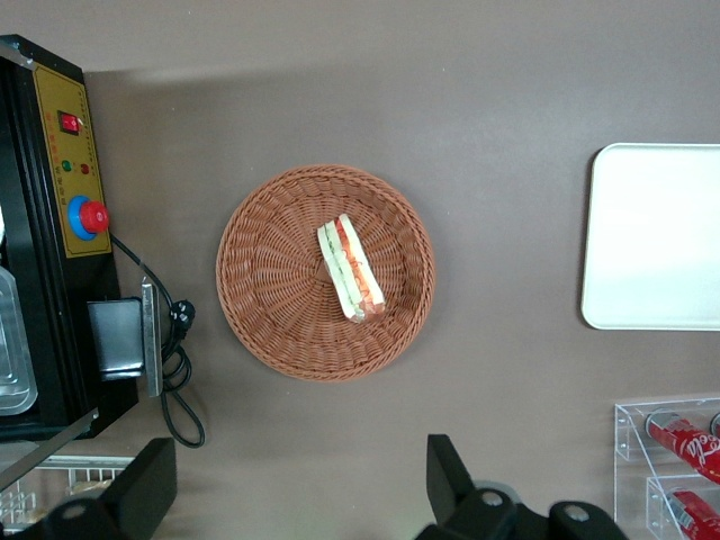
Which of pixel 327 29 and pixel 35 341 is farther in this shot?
pixel 327 29

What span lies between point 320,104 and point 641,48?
446 mm

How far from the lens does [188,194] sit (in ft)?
2.034

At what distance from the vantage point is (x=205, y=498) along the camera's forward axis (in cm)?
68.0

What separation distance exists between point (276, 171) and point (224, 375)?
1.021 feet

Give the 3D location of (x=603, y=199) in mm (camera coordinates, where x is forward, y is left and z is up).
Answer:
(614, -340, 107)

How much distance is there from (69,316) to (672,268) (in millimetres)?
809

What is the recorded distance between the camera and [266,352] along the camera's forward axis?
0.599m

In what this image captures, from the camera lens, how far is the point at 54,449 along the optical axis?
0.466 meters

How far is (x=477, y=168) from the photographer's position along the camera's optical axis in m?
0.614

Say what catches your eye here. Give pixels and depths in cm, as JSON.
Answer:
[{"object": "sandwich", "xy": [352, 270], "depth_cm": 53.7}, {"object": "cream tray", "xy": [653, 236], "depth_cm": 62.0}, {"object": "round reddish-brown basket", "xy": [264, 281], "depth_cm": 62.3}]

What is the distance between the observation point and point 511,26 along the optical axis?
23.22 inches

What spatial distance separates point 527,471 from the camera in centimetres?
67.2

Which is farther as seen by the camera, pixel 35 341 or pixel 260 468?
pixel 260 468

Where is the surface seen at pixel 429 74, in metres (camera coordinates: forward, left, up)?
(0.598, -0.091, 0.276)

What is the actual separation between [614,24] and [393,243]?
1.383 ft

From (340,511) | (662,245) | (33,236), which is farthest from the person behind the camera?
(340,511)

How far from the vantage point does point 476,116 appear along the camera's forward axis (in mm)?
605
